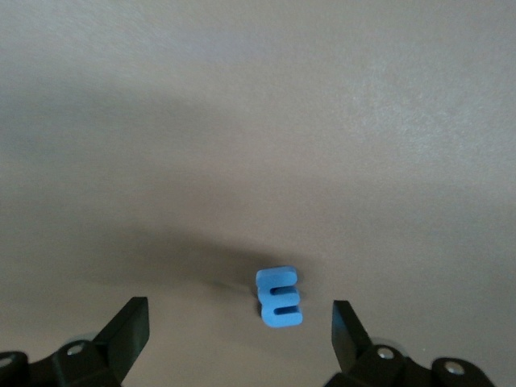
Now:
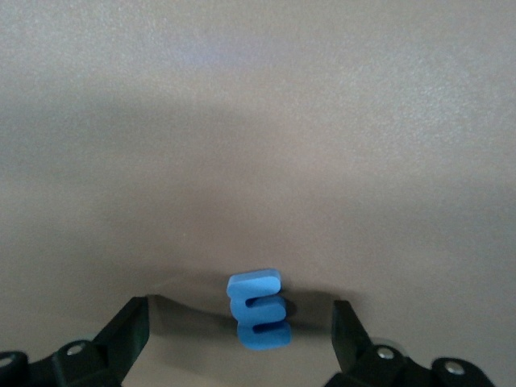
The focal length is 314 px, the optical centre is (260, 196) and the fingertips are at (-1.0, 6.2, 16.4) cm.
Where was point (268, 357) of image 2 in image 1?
[285, 331]
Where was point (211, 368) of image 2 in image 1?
[236, 334]
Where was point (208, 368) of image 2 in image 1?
[233, 333]
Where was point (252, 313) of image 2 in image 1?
[274, 299]
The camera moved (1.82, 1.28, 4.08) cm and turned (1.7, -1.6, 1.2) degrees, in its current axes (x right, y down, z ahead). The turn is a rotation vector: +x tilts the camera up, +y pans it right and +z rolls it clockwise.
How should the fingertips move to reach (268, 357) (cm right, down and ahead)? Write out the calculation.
In image 1: (285, 331)
Lens distortion: small
With the camera's turn undone = (285, 331) rotated by (-1.7, 1.6, -1.2) degrees = (297, 342)
Shift in x = 297 - 268 = 29 px
Pixels from centre = 297 - 260 = 37 px
Depth = (focal length * move right - pixels from centre * move ahead) / shift = (314 * 1.82 - 37 * 4.08) / 29 = (571.48 - 150.96) / 29 = 420.52 / 29 = 14.5 cm
Right of the camera = (x - centre x) * depth / focal length = (268 - 260) * 14.5 / 314 = 0.4 cm
Down from the camera = (y - centre y) * depth / focal length = (357 - 196) * 14.5 / 314 = 7.4 cm
Offset = (right, down, depth) - fingertips = (0.4, 7.4, 14.5) - (-1.0, 6.2, 16.4) = (1.4, 1.2, -1.9) cm
Between the fingers? maybe
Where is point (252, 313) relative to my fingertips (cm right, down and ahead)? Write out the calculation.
In image 1: (274, 299)
Lens distortion: small
With the camera's turn undone = (274, 299) rotated by (-1.7, 1.6, -1.2) degrees = (285, 309)
Shift in x = 285 - 252 = 33 px
Pixels from centre = 285 - 260 = 25 px
Depth = (focal length * move right - pixels from centre * move ahead) / shift = (314 * 1.82 - 25 * 4.08) / 33 = (571.48 - 102) / 33 = 469.48 / 33 = 14.2 cm
Right of the camera = (x - centre x) * depth / focal length = (252 - 260) * 14.2 / 314 = -0.4 cm
Down from the camera = (y - centre y) * depth / focal length = (313 - 196) * 14.2 / 314 = 5.3 cm
Offset = (right, down, depth) - fingertips = (-0.4, 5.3, 14.2) - (-1.0, 6.2, 16.4) = (0.6, -0.9, -2.2) cm
Between the fingers? maybe
